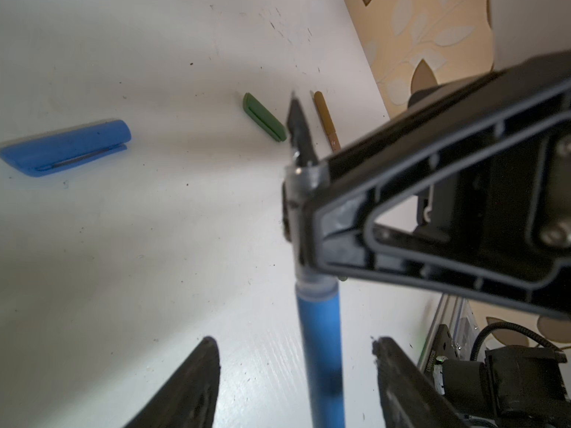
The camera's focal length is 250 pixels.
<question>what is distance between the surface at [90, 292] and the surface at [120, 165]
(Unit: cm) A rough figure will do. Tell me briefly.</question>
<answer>Looks like 7 centimetres.</answer>
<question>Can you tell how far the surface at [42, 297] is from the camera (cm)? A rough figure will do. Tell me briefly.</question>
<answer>About 13 centimetres.</answer>
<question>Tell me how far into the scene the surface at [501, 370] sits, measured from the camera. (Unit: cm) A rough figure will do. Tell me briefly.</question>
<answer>Roughly 30 centimetres from the viewpoint.</answer>
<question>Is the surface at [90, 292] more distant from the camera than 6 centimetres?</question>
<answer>Yes</answer>
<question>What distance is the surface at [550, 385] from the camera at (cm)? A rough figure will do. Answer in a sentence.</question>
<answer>I'd estimate 26 centimetres.</answer>
